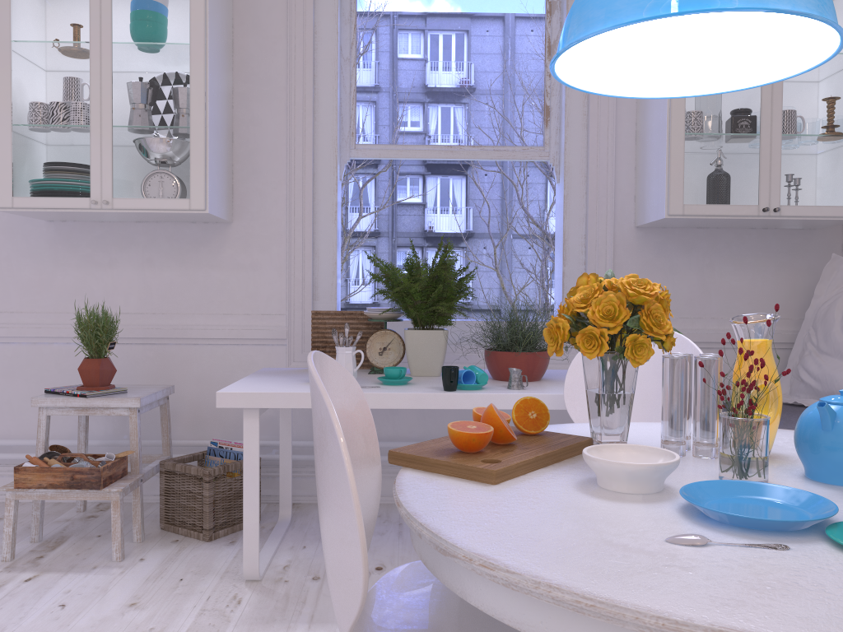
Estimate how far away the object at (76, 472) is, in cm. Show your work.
Edge pixels: (13, 469), (127, 469)
Real size ≈ 40.3 cm
Size in the image = 127 - 13 = 114 px
Focal length ≈ 730 px
Distance = focal length * real size / size in the image = 730 * 40.3 / 114 = 258.1 cm
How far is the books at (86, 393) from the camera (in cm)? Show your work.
Edge pixels: (45, 392), (126, 392)
Real size ≈ 31.2 cm
Size in the image = 126 - 45 = 81 px
Distance = focal length * real size / size in the image = 730 * 31.2 / 81 = 281.2 cm
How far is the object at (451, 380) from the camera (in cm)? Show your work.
Edge pixels: (450, 365), (450, 391)
Real size ≈ 8.1 cm
Size in the image = 391 - 365 = 26 px
Distance = focal length * real size / size in the image = 730 * 8.1 / 26 = 227.4 cm
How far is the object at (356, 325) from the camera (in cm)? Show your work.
Edge pixels: (311, 326), (384, 326)
Real size ≈ 29.9 cm
Size in the image = 384 - 311 = 73 px
Distance = focal length * real size / size in the image = 730 * 29.9 / 73 = 299.0 cm
